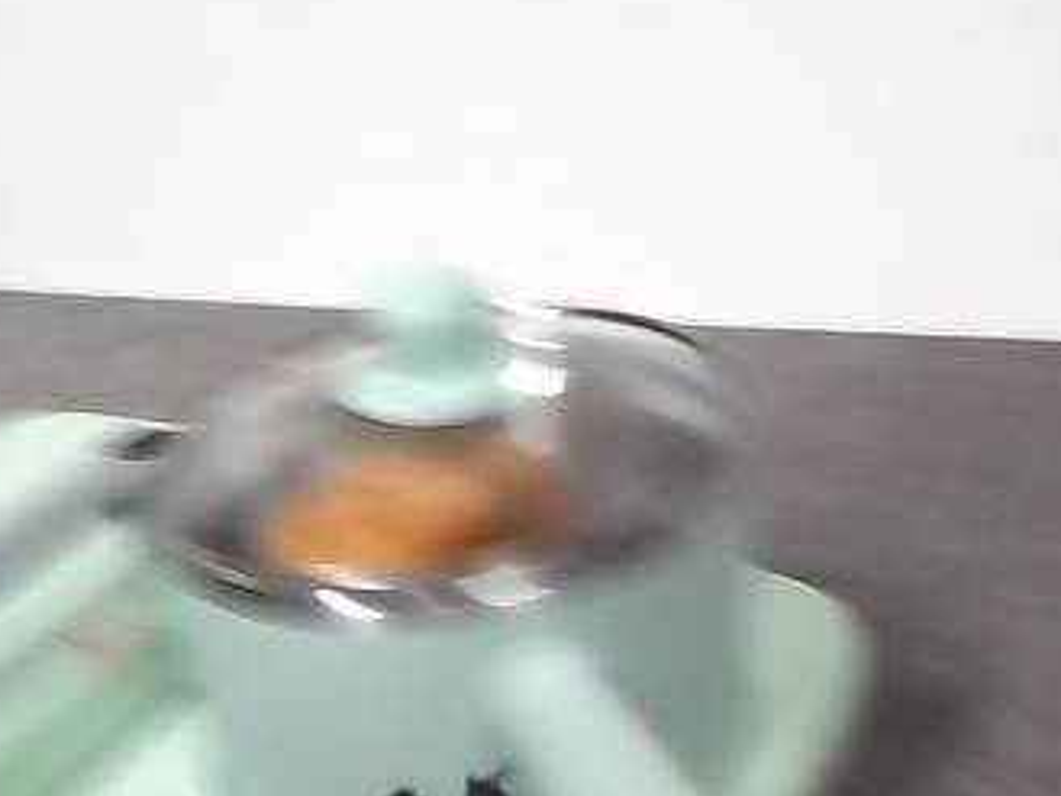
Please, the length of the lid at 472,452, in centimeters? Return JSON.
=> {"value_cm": 15}
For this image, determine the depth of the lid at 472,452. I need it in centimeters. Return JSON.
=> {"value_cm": 37}
